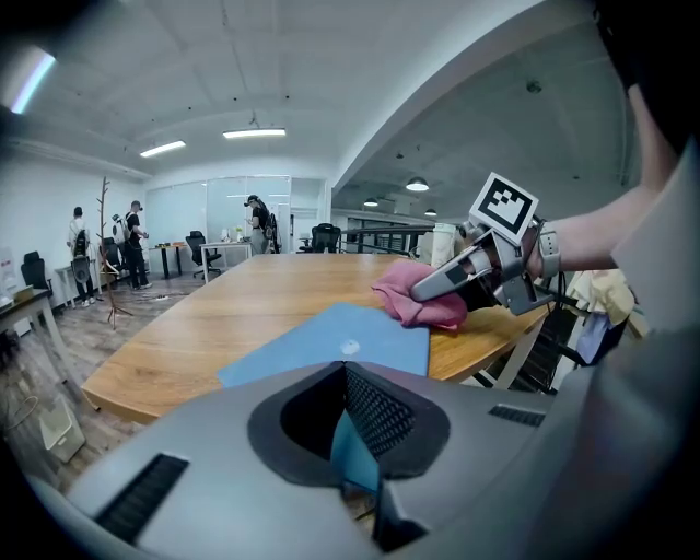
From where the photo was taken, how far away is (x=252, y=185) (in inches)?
132.99

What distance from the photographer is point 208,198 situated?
313.1 cm

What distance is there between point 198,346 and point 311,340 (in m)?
0.143

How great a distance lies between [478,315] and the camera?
0.845 ft

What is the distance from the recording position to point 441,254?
21.64 inches

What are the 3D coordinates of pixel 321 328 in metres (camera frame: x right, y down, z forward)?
(-0.031, 0.058, 0.195)

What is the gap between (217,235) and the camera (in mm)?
3433

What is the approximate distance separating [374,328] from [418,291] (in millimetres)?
77

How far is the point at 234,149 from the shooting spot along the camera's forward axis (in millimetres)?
2902

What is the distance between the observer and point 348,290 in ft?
1.250

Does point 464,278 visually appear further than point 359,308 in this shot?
No

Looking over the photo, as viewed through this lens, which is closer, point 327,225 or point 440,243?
point 440,243

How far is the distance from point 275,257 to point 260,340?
2.448 feet

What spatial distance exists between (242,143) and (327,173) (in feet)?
7.489

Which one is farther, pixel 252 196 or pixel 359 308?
pixel 252 196

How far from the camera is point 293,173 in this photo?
3538 millimetres

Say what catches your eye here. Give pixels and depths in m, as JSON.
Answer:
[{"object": "blue cover", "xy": [340, 342], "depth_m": 0.171}]

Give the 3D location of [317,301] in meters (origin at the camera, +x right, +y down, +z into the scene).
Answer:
(-0.056, 0.039, 0.312)
